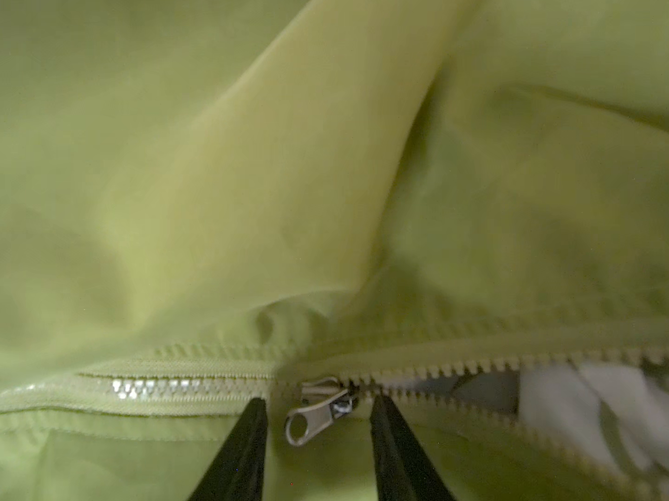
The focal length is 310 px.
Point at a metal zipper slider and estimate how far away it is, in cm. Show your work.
Pixel: (328, 398)
Edges: (285, 426), (345, 385)
Span in the image = sqrt((345 - 285)^2 + (426 - 385)^2) = 73 px
Physical span: about 2.2 cm
Distance from the camera = focal length * physical span / span in the image = 310 * 2.2 / 73 = 9.3 cm
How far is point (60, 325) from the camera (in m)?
0.07
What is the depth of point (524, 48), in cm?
7.9
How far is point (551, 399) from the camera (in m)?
0.08
